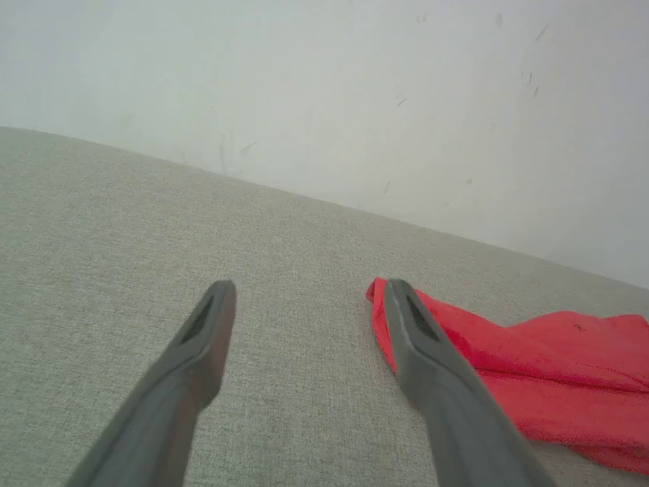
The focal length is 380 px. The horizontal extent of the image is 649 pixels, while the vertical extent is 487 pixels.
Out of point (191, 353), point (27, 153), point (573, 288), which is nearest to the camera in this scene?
point (191, 353)

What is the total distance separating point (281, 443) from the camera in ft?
0.615

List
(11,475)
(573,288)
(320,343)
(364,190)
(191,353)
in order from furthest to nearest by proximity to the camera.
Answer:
(364,190) → (573,288) → (320,343) → (11,475) → (191,353)

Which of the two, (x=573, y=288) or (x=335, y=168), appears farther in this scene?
(x=335, y=168)

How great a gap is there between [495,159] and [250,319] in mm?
511

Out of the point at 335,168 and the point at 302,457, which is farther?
the point at 335,168

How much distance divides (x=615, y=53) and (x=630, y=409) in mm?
504

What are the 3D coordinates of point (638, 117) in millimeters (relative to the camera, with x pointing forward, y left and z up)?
(564, -474, 191)

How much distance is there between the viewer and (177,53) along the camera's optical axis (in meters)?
0.525

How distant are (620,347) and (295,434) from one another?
0.263 m

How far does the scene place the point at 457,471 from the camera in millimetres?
62

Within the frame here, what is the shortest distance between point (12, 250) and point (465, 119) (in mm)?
559

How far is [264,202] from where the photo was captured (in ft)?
1.353

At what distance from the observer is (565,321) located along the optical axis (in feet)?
1.033

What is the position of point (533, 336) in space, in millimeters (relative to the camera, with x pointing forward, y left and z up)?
(301, -170, -76)

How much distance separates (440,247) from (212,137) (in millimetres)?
377

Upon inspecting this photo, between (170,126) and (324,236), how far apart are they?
350 mm

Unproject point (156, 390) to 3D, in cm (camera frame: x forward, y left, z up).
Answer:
(6.9, 3.1, -2.7)

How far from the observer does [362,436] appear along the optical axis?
0.662 ft

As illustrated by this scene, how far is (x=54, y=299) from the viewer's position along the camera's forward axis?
221mm

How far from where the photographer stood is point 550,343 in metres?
0.291

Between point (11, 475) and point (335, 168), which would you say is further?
point (335, 168)

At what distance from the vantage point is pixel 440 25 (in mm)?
506
